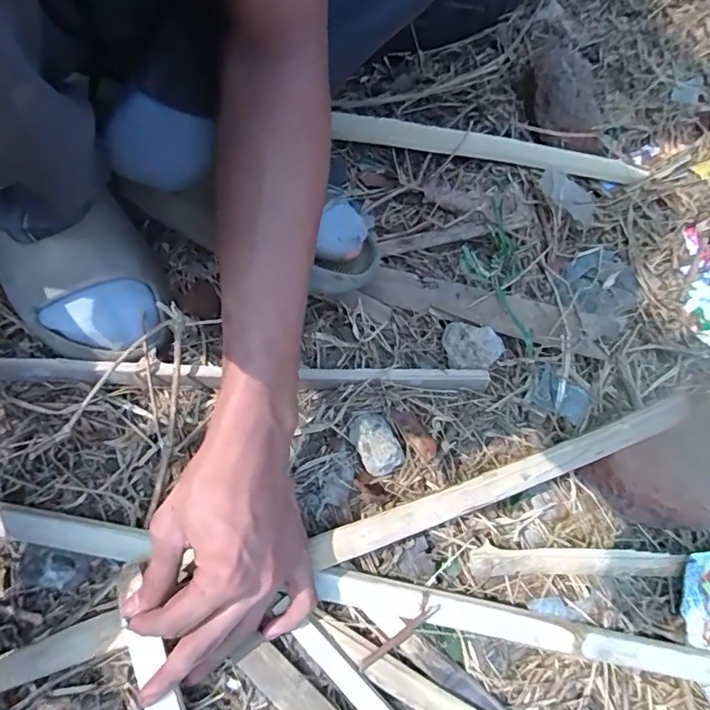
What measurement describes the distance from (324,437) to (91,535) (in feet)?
0.580

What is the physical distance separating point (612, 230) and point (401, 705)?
0.450m

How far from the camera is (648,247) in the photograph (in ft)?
1.565

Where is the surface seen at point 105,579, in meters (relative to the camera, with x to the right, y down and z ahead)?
(-0.172, 0.155, 0.335)

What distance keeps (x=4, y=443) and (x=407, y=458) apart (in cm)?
30.5

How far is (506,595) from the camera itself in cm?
35.0

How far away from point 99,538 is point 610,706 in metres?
0.363

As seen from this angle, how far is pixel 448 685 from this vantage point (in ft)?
1.038

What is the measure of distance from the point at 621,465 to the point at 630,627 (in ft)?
0.355

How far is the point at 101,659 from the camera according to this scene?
12.08 inches

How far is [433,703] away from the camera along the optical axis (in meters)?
0.307

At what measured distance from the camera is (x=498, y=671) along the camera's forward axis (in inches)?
12.84

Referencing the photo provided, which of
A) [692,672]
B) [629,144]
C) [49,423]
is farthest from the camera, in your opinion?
[629,144]

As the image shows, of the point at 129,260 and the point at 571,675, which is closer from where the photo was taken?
the point at 571,675

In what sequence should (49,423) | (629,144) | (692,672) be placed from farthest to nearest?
1. (629,144)
2. (49,423)
3. (692,672)

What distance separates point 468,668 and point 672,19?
73.4 cm

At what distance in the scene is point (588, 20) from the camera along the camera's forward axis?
0.614 meters

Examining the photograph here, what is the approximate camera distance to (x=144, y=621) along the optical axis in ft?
0.927

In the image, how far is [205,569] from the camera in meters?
0.263

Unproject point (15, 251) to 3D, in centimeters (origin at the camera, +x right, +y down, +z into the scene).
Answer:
(-26.0, -7.9, 37.7)

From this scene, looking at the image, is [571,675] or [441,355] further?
[441,355]

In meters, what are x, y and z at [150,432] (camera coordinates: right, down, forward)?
(-0.159, 0.060, 0.379)

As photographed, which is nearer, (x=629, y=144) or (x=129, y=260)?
(x=129, y=260)
